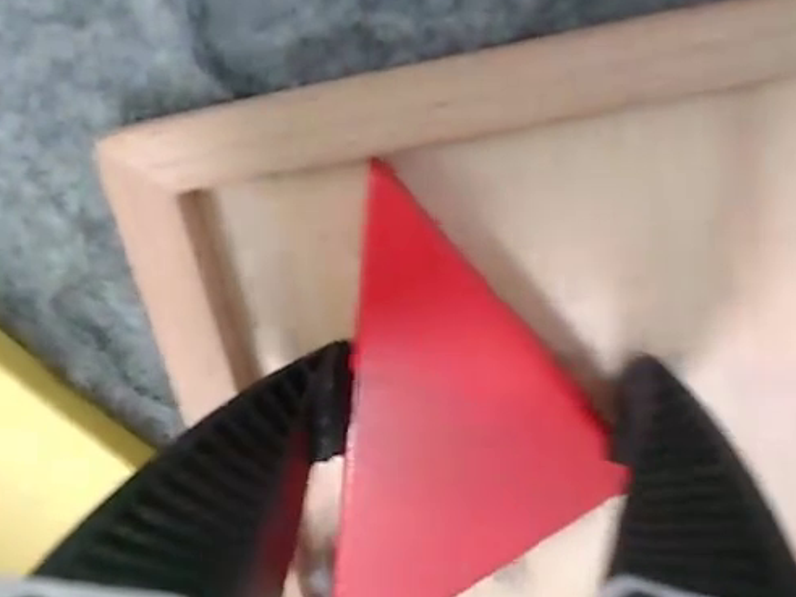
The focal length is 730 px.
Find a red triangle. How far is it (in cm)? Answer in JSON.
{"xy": [478, 444], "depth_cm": 12.1}
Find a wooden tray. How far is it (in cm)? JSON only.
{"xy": [665, 185], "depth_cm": 10.8}
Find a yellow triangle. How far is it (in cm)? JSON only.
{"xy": [12, 457], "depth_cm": 12.6}
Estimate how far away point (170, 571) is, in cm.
7.9
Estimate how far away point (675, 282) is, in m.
0.115
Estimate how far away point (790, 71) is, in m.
0.096
